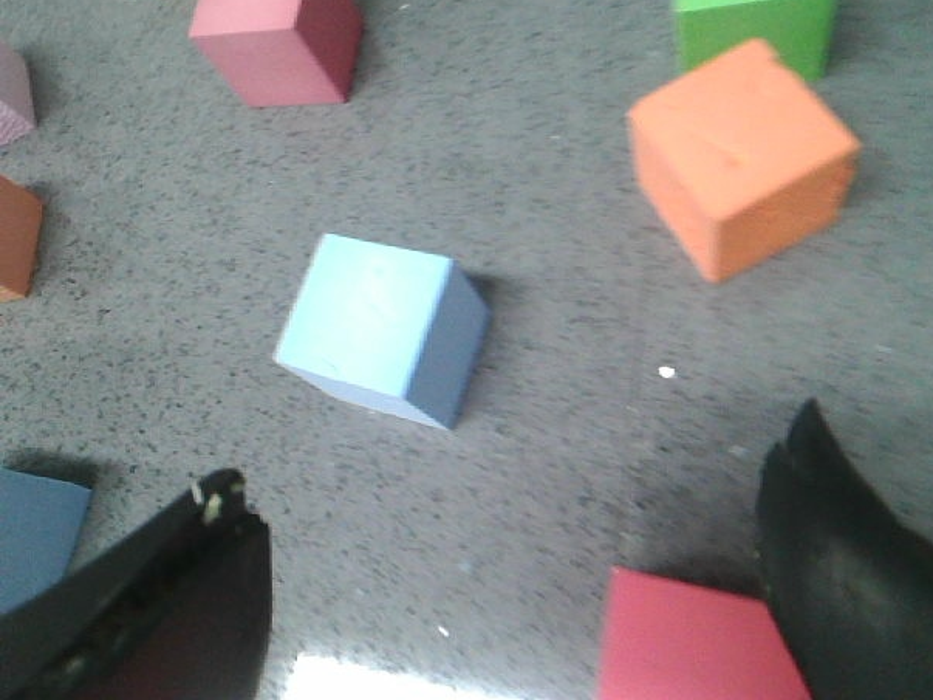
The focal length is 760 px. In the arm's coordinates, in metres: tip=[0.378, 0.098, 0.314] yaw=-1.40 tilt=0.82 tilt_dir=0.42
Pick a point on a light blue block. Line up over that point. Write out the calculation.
Light blue block: pixel (387, 324)
Going straight down, the gripper lands at: (627, 592)
Error right in the image ~ -0.084 m
Error up in the image ~ 0.102 m
Image right, in the arm's axes = (cos(yaw), sin(yaw)) = (cos(-1.40), sin(-1.40)) = (0.170, -0.985)
Image up, in the arm's axes = (-sin(yaw), cos(yaw)) = (0.985, 0.170)
Move = error right * image right + error up * image up = -0.084 * (0.170, -0.985) + 0.102 * (0.985, 0.170) = (0.086, 0.100) m
Goal = tip + move = (0.378, 0.098) + (0.086, 0.100) = (0.464, 0.198) m
Distance to move = sqrt(0.086**2 + 0.100**2) = 0.132 m
Lined up to begin with (within 0.02 m)? 0.132 >= 0.02, so no
